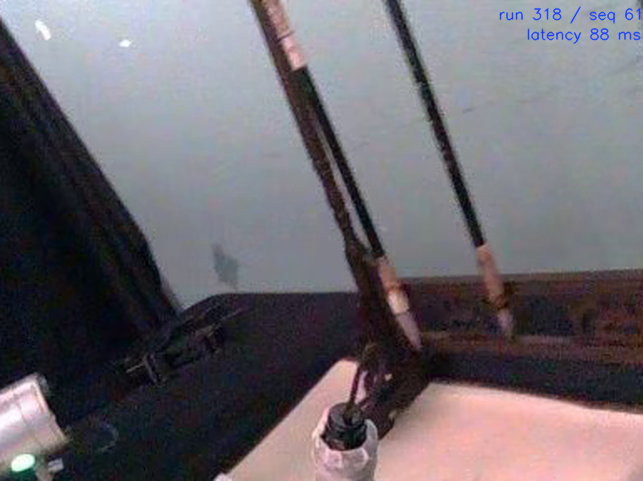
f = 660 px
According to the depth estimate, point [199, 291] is 41.7 in from the camera.
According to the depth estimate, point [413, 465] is 17.7 in from the camera.
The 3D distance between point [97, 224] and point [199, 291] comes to 7.7 in.
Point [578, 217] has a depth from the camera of 21.5 in.
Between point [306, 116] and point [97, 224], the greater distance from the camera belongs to point [97, 224].
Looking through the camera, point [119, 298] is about 42.2 in away.
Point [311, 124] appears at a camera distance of 17.5 in.
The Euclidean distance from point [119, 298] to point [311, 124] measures 28.6 in.
